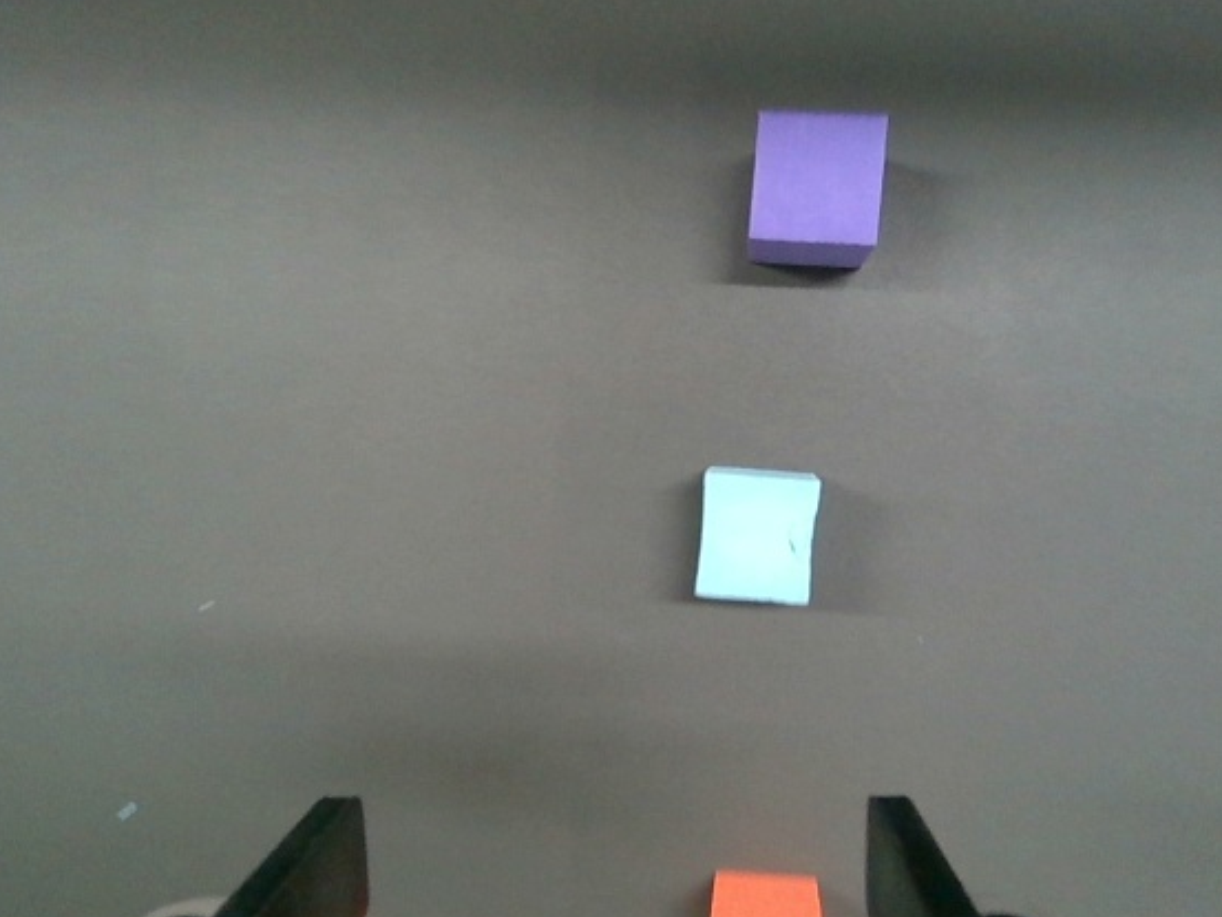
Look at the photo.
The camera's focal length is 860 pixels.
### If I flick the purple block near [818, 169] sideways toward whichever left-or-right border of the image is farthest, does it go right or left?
left

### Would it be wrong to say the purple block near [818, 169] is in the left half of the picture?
yes

